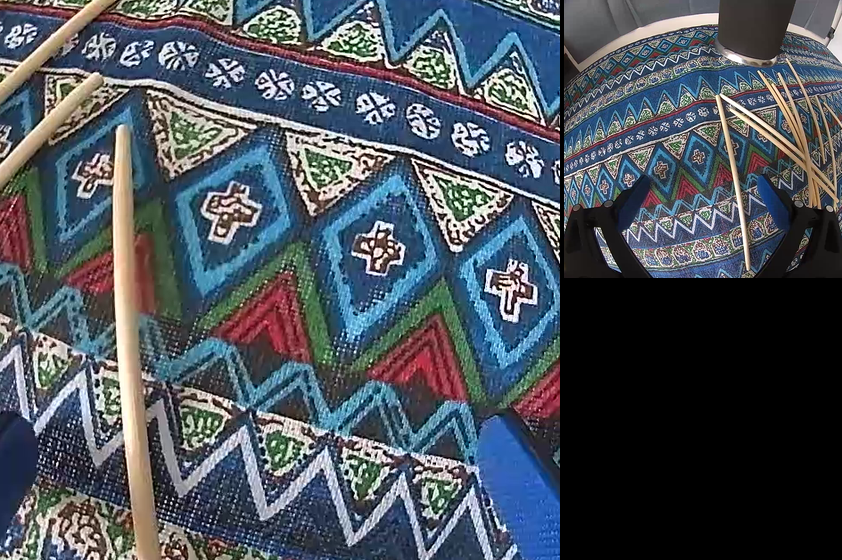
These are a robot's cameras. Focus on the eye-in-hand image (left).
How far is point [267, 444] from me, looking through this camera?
114 mm.
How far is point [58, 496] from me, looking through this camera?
108 mm.
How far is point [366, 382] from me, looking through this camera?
120 mm.
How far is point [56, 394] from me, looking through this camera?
116 mm.
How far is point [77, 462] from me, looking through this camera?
111 mm.
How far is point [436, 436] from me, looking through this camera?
116 mm.
